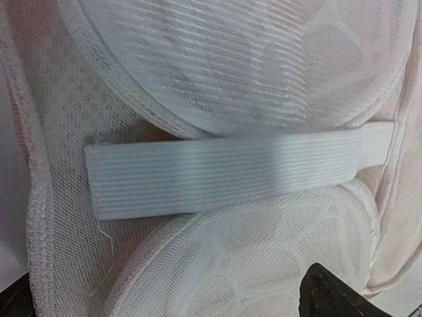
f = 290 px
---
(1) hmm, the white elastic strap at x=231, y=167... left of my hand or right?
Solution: right
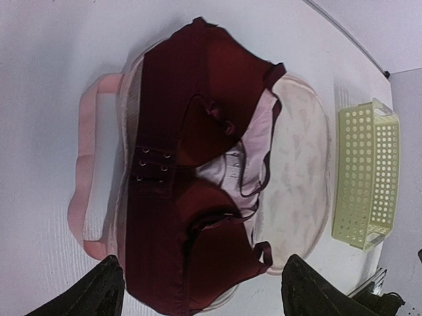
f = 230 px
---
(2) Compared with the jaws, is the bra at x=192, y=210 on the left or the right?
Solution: left
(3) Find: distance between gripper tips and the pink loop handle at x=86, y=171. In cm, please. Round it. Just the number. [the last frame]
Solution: 16
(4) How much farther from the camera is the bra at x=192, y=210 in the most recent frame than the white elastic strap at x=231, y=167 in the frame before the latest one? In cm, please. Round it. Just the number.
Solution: 10
